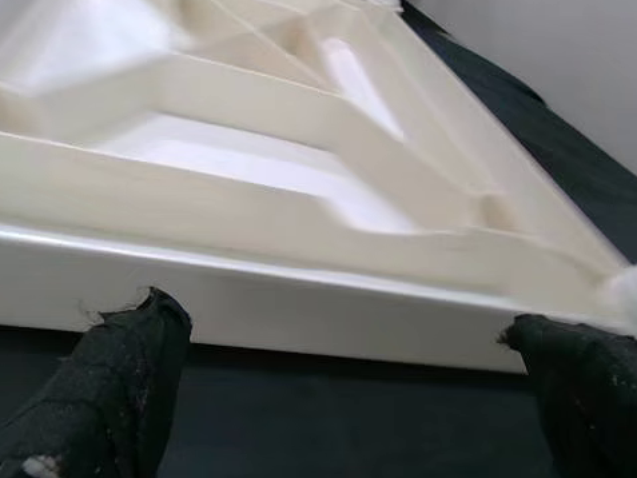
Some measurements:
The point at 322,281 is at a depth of 15.3 centimeters.
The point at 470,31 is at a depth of 86.6 centimeters.
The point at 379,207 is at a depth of 27.1 centimeters.
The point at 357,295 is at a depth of 15.9 centimeters.
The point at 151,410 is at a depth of 7.9 centimeters.
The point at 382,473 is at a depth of 15.6 centimeters.
